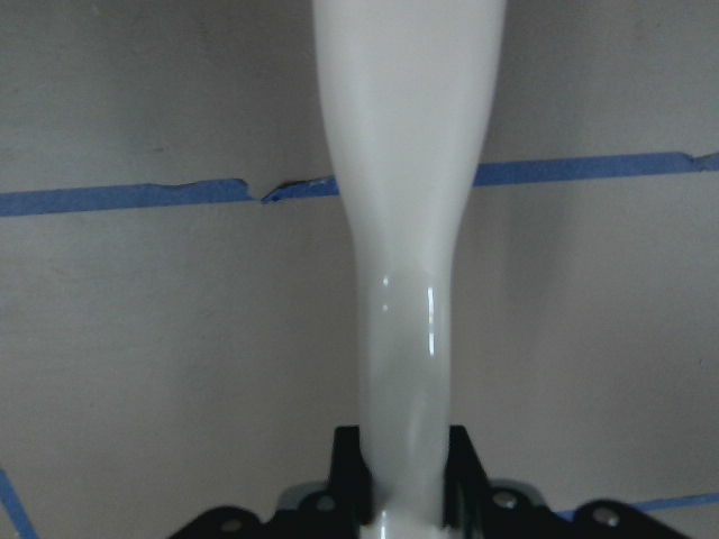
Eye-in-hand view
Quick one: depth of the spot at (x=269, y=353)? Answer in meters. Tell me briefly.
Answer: Somewhere near 0.257 meters.
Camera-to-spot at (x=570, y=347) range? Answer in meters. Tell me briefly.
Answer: I'd say 0.274 meters.
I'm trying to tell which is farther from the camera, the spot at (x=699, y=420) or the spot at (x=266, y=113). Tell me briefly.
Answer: The spot at (x=699, y=420) sits farther back.
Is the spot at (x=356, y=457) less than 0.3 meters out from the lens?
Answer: yes
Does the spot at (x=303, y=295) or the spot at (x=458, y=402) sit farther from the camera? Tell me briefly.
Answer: the spot at (x=458, y=402)
